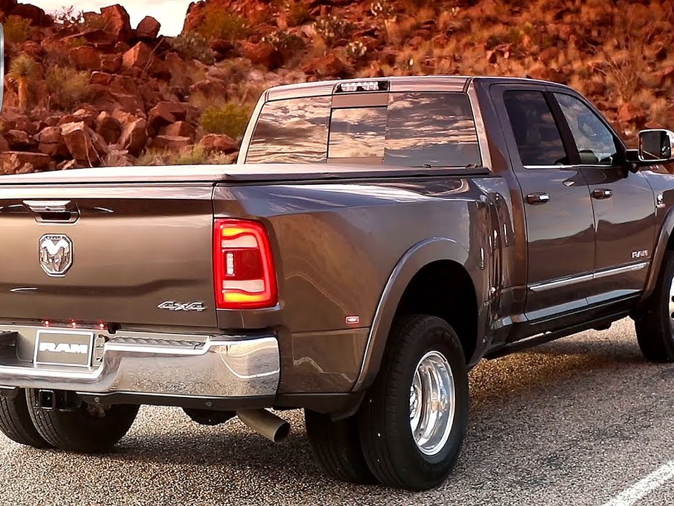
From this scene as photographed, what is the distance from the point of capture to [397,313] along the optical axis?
5384 mm

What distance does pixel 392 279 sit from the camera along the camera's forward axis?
16.4 feet

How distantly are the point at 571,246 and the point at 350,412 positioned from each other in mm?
2402

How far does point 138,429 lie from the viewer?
6.81 metres

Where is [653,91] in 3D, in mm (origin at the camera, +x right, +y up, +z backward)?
(8932, 4562, -33242)

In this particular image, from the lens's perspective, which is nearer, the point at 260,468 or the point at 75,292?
the point at 75,292

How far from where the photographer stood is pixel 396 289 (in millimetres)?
5020

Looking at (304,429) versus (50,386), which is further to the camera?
(304,429)

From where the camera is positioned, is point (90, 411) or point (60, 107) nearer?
point (90, 411)

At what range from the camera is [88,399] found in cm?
469

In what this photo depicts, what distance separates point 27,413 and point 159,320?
1.82m

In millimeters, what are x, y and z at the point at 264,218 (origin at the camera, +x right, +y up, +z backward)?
(-276, 132, -4436)

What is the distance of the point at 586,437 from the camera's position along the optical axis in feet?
21.2

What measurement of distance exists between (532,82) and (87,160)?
42.0 ft

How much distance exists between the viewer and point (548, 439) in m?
6.41

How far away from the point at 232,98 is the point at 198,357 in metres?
20.8

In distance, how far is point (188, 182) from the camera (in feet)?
14.7

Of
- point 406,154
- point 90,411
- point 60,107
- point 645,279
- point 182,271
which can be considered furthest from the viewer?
point 60,107

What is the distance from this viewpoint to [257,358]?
4.44 meters

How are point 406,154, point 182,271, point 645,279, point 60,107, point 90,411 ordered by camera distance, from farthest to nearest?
point 60,107 → point 645,279 → point 406,154 → point 90,411 → point 182,271

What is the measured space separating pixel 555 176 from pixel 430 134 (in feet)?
2.73

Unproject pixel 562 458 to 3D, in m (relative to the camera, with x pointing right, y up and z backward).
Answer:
(1.15, -1.05, -6.00)

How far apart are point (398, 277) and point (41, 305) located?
1503 millimetres
